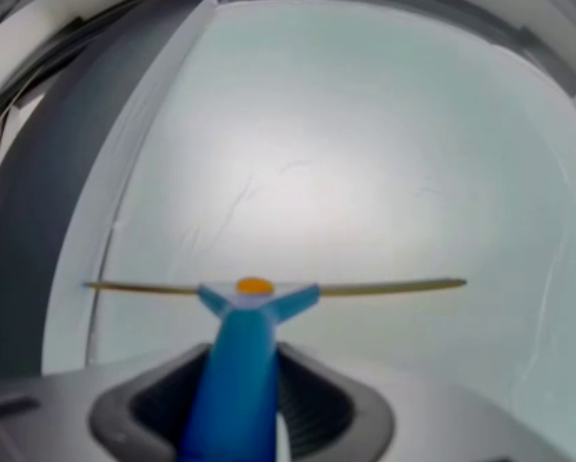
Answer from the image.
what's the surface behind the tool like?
it's a large, smooth, pale greenish-white surface with a bright glare in the middle.

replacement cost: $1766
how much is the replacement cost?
the replacement cost is $1766.

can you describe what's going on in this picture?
a dark gripper at the bottom is holding a blue tool with a y-shaped head and a long thin strip across it. the tool is in front of a big pale, shiny surface with some faint streaks on it. a dark curved band runs down the left side.

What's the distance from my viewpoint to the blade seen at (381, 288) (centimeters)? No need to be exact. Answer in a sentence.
The depth is 17 centimetres.

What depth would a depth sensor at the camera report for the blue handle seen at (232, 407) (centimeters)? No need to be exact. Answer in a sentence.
The depth is 6 centimetres.

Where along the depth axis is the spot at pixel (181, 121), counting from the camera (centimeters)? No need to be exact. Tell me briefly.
Roughly 24 centimetres.

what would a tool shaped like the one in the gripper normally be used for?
wiping or scraping flat surfaces

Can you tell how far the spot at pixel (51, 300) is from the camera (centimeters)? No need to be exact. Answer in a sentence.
It's about 10 centimetres away.

